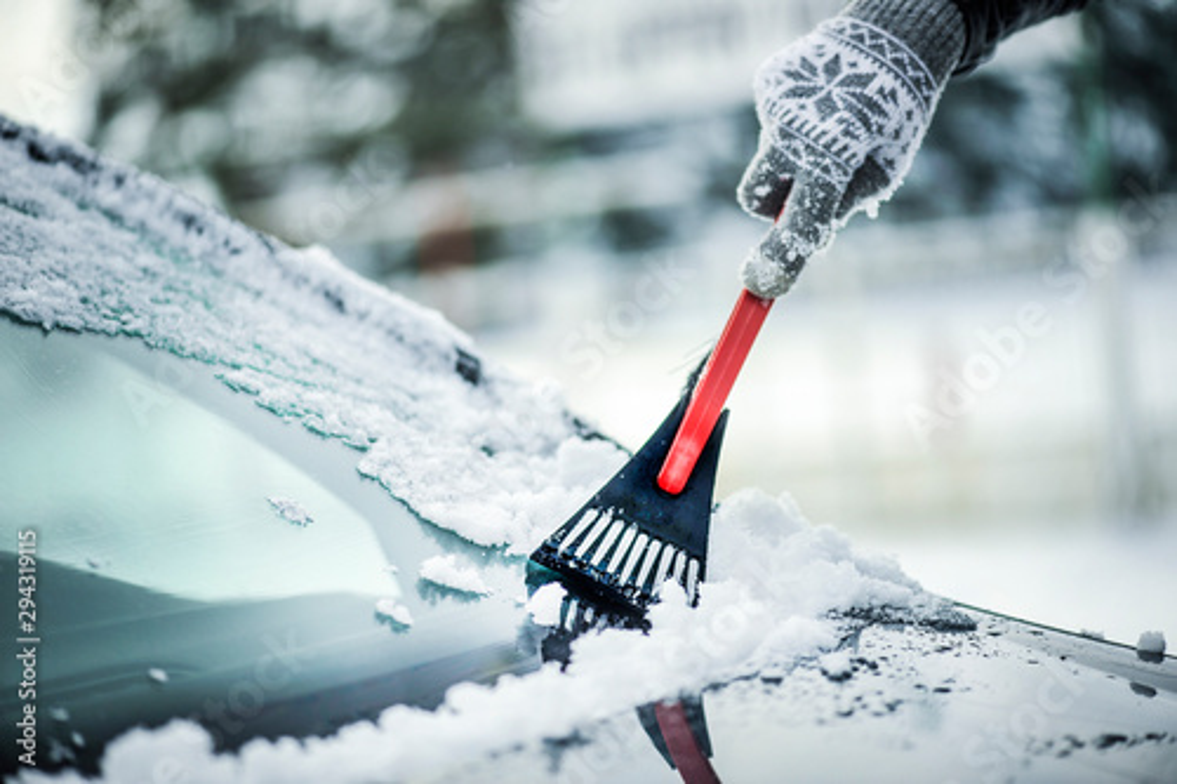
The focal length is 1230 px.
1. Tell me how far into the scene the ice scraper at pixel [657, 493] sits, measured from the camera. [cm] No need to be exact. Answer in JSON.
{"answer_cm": 68}
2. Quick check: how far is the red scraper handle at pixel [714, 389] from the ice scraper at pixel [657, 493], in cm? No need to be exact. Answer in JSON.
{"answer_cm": 7}
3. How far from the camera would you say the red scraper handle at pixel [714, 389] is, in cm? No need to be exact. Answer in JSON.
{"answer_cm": 69}
